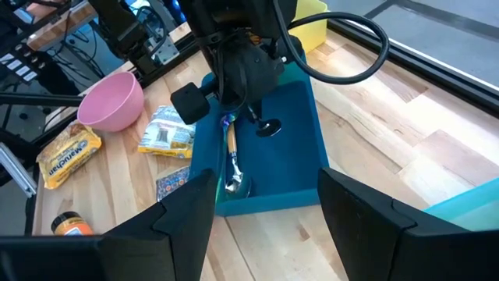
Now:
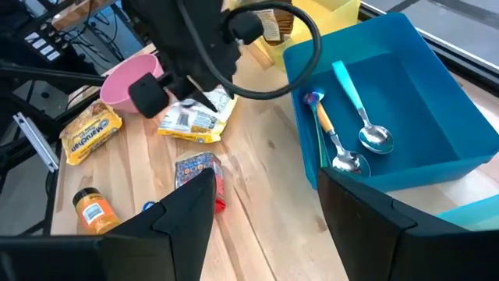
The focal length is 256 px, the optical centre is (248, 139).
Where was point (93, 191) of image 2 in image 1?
[73, 215]
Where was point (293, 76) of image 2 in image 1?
hidden
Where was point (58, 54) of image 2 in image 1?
[35, 74]
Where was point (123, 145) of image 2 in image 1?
[103, 165]
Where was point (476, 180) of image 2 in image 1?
[445, 180]
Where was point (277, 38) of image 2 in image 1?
hidden
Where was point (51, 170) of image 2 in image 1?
[29, 196]
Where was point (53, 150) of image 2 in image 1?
[30, 174]
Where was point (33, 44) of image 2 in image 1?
[8, 66]
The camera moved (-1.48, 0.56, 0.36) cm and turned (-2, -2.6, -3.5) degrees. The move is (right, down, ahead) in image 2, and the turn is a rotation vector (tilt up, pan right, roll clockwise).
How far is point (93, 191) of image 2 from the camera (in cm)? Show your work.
Same point in image 1: (73, 215)
Lens distortion: small
Without the rotation = (73, 215) rotated by (2, 2.6, 3.5) degrees = (87, 193)
Shift in x = 87 − 93 = -6 px, too small to triangulate
Depth ≈ 45.1 cm
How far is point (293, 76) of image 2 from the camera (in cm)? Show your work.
Same point in image 1: hidden, so can't triangulate
Depth ≈ 41.9 cm
